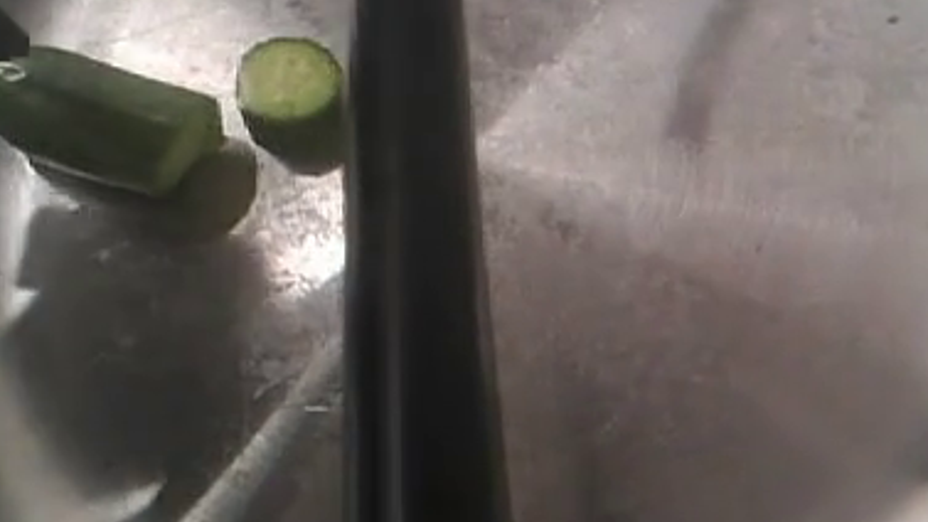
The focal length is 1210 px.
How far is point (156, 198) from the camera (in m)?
0.275
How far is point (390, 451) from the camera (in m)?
0.120
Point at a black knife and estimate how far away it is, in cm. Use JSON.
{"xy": [404, 190], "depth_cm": 13.3}
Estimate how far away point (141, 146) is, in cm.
25.9
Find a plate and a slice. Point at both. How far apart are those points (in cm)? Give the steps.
Plate: pixel (798, 313), depth: about 24.6 cm
Slice: pixel (286, 80), depth: about 25.8 cm
Difference across the image: about 11.6 cm
Depth difference = 25.8 - 24.6 = 1.2 cm
Distance = sqrt(difference across the image^2 + depth difference^2) = sqrt(11.6^2 + 1.2^2) = 11.7 cm
